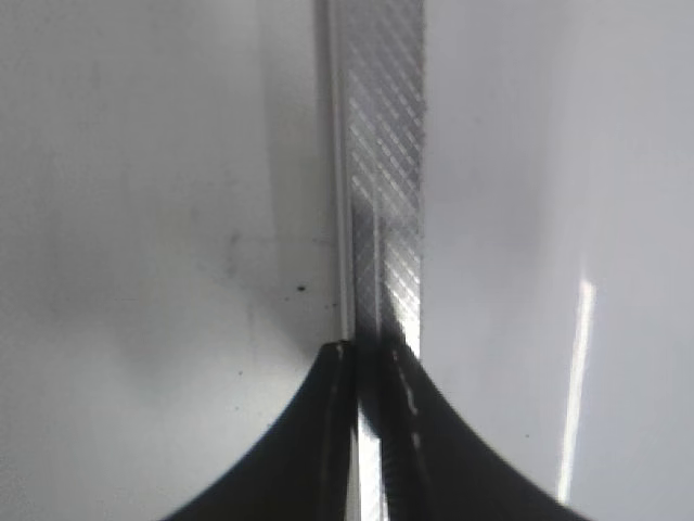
* **viewer distance to the hatched metal frame strip seen at 385,163 (mm):** 105
* **measured depth of the point at 446,52 (mm):** 109
* **the point at 567,23 distance from lens (mm):** 113
* **distance from camera to the point at 554,417 (mm):** 143
